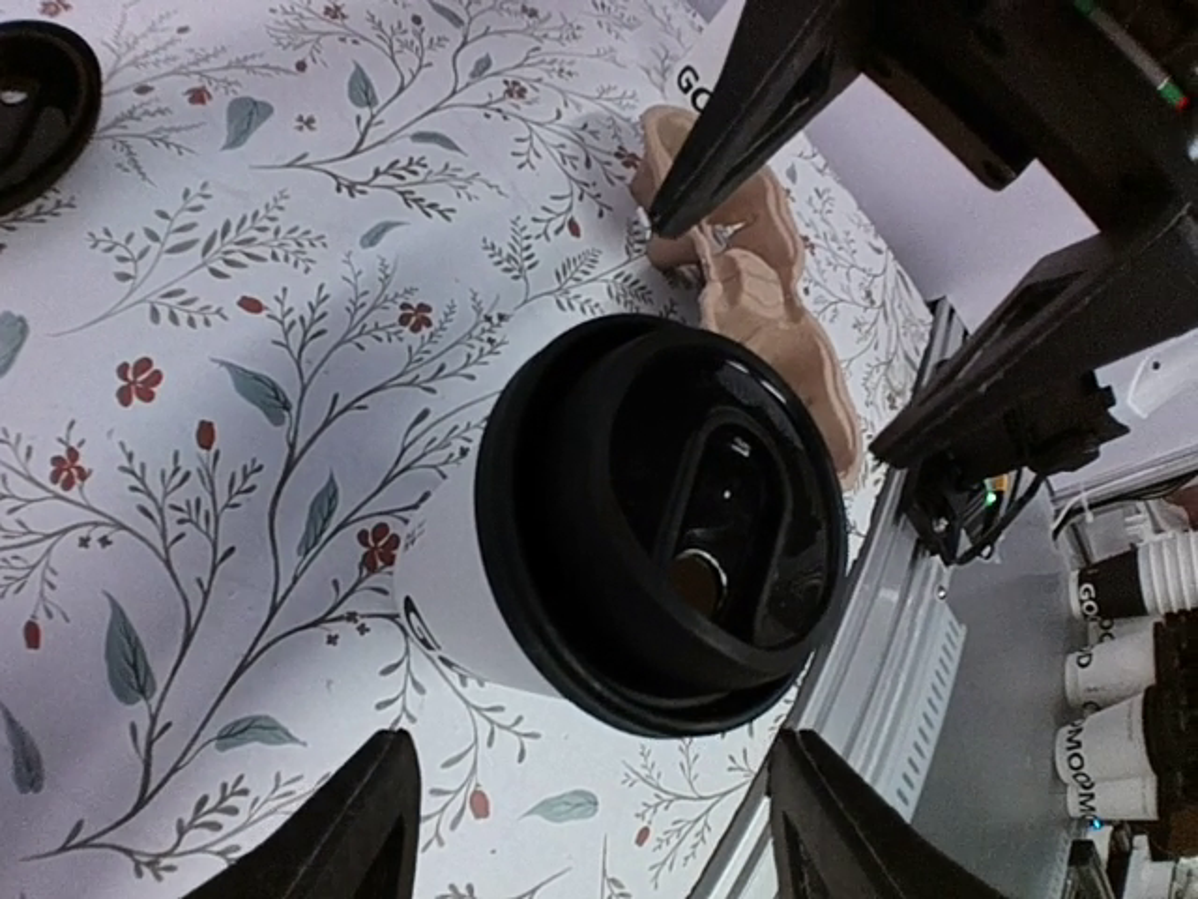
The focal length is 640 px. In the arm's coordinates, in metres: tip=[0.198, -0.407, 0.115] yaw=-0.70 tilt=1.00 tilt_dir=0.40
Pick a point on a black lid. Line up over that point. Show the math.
Black lid: pixel (663, 534)
Spot straight below the gripper: (389, 724)
Gap right in the image ~ 0.006 m
Gap up in the image ~ 0.038 m
Image right, in the arm's axes = (cos(yaw), sin(yaw)) = (cos(-0.70), sin(-0.70)) = (0.765, -0.644)
Image up, in the arm's axes = (-sin(yaw), cos(yaw)) = (0.644, 0.765)
Move = gap right * image right + gap up * image up = 0.006 * (0.765, -0.644) + 0.038 * (0.644, 0.765) = (0.029, 0.025) m
Target = tip + move = (0.198, -0.407) + (0.029, 0.025) = (0.227, -0.382) m
Distance to move = sqrt(0.029**2 + 0.025**2) = 0.038 m
Already lined up (within 0.02 m)? 0.038 >= 0.02, so no
